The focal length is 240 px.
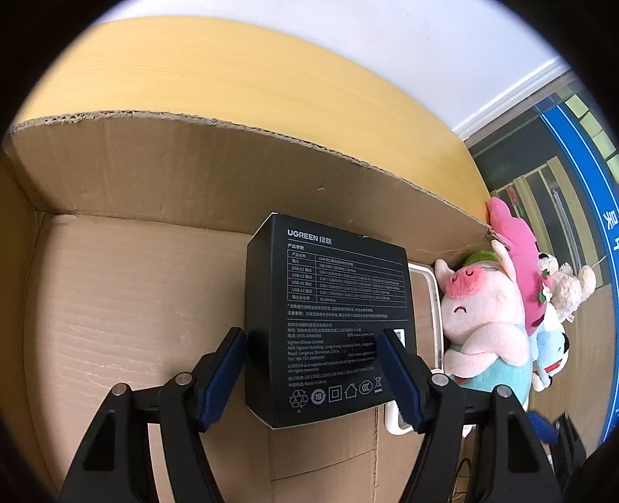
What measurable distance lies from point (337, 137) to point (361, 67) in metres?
0.340

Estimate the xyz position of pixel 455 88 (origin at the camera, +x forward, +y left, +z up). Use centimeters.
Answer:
(41.7, -39.2, 48.0)

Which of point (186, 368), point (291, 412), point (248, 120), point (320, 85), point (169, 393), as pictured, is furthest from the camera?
point (320, 85)

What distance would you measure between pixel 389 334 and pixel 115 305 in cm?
14.2

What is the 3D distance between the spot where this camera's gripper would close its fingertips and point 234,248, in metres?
0.065

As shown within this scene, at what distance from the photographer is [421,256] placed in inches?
8.15

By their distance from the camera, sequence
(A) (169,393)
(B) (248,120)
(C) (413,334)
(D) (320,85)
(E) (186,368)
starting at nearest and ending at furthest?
(A) (169,393) → (E) (186,368) → (C) (413,334) → (B) (248,120) → (D) (320,85)

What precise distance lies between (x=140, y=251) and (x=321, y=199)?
0.106 metres

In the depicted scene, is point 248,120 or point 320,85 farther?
point 320,85

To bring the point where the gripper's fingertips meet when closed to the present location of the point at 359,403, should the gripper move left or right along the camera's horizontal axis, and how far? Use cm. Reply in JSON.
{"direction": "right", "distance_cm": 2.5}

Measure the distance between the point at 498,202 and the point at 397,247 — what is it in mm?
498

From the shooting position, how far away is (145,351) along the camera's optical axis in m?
0.098

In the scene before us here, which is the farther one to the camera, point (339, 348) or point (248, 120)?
point (248, 120)

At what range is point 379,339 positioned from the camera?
4.26 inches

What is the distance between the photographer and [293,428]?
12.2 cm

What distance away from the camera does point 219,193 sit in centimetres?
10.9

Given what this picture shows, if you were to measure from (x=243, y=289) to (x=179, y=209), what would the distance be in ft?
0.194

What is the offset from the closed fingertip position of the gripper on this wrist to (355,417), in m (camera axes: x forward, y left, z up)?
(0.012, -0.032, -0.070)

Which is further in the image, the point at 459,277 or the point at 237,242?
the point at 459,277

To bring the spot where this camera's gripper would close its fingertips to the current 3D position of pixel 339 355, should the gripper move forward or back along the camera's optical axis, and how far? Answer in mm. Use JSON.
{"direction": "back", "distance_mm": 25}

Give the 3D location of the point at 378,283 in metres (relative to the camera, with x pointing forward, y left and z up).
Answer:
(0.130, -0.038, -0.009)

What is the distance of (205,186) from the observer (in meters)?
0.102

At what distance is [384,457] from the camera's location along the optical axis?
5.58 inches

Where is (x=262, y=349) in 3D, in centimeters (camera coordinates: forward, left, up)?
(9.7, 2.0, -3.5)

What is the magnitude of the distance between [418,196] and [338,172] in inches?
2.17

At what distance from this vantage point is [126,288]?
102 mm

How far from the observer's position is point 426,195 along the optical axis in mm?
127
